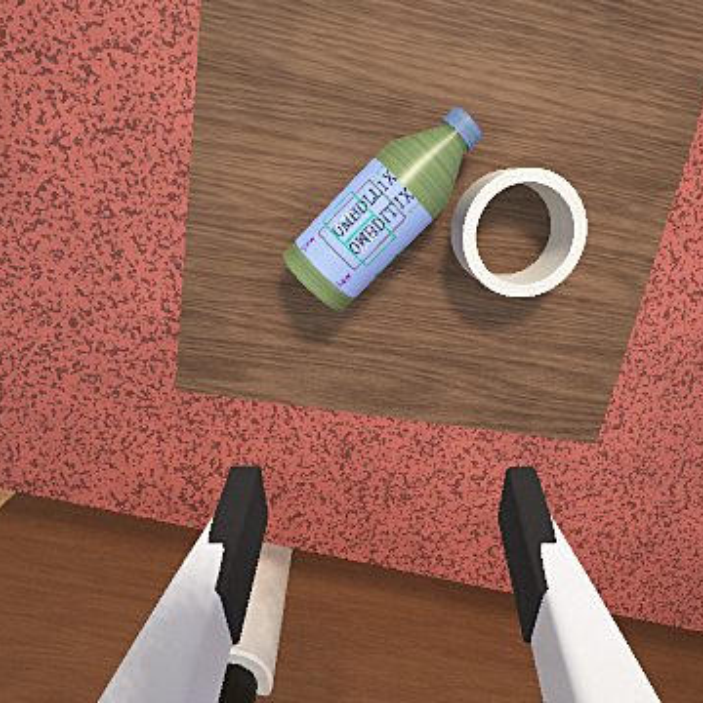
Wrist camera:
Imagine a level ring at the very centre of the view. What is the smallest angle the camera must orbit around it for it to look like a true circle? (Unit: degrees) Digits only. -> 17
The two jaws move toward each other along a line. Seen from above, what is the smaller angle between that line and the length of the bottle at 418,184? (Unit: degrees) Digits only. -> 45
